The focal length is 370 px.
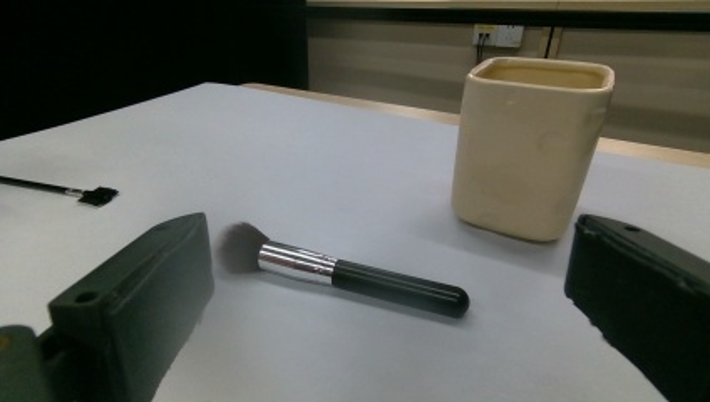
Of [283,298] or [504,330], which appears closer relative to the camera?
[504,330]

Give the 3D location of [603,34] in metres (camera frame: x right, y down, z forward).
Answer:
(0.839, -0.558, 1.214)

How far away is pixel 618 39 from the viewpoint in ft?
3.941

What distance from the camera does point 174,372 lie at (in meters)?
0.181

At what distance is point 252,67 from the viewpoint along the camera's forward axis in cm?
136.7

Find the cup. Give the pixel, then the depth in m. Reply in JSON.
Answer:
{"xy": [533, 146], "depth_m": 0.218}

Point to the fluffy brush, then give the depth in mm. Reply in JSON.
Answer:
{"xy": [350, 275], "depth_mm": 216}

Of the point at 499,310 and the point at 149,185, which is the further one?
the point at 149,185

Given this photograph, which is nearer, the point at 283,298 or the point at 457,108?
the point at 283,298

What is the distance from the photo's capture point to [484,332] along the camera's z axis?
19.4 cm

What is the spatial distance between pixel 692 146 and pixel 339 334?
1.578m

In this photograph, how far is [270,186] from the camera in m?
0.337

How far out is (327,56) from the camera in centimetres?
173.2

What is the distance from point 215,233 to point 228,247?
0.051 metres

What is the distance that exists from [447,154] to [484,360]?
0.791 ft

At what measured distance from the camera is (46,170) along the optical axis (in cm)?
38.4

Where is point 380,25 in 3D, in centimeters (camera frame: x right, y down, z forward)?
(11.3, -73.8, 153.6)

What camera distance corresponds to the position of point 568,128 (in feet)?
0.672

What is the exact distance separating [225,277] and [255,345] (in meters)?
0.061
